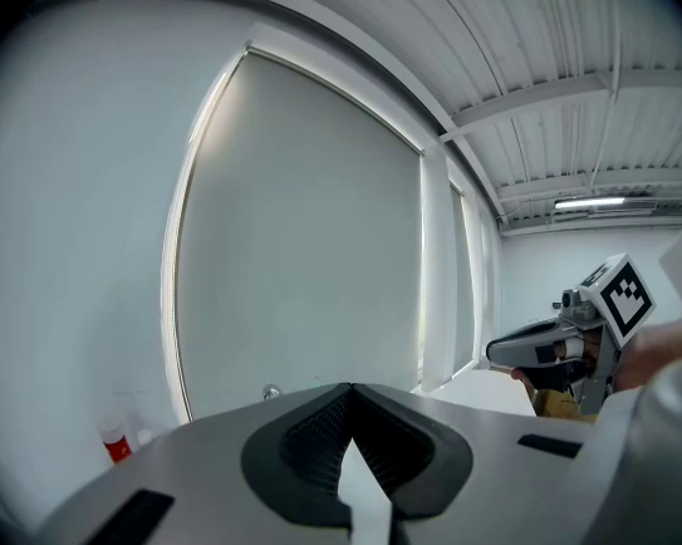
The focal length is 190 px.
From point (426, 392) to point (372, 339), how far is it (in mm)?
830

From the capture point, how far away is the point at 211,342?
0.526 m

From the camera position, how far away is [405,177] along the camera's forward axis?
1337mm

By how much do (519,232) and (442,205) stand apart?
279.5 cm

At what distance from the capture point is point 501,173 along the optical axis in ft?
6.259

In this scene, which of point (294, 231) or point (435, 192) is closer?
point (294, 231)

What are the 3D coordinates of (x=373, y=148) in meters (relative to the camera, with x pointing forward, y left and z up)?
(1.125, -0.200, 0.815)

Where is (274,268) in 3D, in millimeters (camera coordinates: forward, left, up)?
(692, 248, 18)

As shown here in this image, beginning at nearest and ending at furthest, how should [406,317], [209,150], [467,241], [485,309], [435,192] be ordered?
[209,150] < [406,317] < [435,192] < [467,241] < [485,309]

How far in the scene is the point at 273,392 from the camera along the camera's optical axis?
38.9cm

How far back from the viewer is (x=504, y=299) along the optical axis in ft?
9.507

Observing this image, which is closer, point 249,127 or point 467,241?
point 249,127

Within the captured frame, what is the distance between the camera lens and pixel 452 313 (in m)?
1.312

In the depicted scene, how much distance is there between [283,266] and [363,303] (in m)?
0.470

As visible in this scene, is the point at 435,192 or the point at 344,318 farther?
the point at 435,192

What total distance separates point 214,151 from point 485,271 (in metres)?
2.779

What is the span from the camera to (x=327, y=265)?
0.848m

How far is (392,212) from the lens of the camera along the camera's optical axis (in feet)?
3.940

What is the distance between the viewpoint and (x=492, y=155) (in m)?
1.652

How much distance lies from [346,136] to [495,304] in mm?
2975

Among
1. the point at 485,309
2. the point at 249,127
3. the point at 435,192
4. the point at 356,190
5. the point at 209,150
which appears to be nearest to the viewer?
the point at 209,150

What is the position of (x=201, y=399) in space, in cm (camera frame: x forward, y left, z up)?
(46.7, 46.8, -40.3)

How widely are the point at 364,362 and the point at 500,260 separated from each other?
3.489 m
